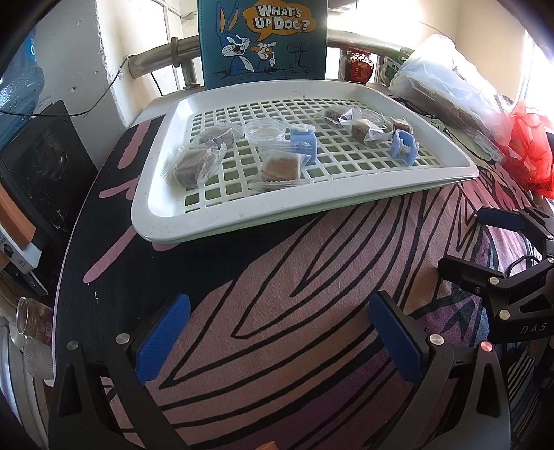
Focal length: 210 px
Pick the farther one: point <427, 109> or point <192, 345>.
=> Point <427, 109>, by depth.
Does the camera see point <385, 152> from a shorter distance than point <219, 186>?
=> no
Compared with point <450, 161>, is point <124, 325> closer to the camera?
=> yes
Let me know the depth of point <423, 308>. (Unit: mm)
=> It's 105 mm away.
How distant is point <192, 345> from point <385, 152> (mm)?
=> 223 mm or so.
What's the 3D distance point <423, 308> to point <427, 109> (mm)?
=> I get 444 mm.
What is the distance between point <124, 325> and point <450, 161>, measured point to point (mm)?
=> Best guess: 334 mm.
